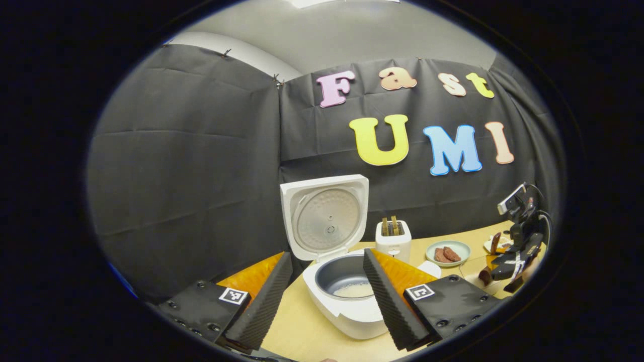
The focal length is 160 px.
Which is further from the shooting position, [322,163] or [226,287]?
[322,163]

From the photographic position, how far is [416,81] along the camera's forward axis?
27.54 inches

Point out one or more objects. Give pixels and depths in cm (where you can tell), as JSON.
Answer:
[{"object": "table", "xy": [302, 327]}, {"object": "plate", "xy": [448, 253], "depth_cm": 45.6}, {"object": "toaster", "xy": [393, 240], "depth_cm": 50.2}, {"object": "open cooker", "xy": [345, 301], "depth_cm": 25.6}]

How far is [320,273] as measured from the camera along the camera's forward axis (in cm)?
38.5

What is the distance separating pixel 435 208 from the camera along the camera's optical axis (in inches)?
28.82

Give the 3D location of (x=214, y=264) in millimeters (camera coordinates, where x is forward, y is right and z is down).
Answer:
(577, -553, 468)

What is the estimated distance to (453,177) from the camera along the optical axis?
671 mm

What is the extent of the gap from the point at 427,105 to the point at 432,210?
0.708 meters

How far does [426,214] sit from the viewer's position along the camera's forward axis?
75.9 cm

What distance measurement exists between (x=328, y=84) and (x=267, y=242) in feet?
4.398

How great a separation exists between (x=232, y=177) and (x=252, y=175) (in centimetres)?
15.3

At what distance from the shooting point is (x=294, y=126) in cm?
111.3

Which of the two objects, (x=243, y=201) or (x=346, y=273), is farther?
(x=243, y=201)

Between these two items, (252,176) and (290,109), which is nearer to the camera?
(252,176)

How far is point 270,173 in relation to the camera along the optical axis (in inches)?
41.44

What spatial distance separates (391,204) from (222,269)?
1.027 m

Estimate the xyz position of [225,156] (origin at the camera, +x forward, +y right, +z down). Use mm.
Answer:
(750, -536, -169)

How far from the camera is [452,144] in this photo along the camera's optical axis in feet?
2.156
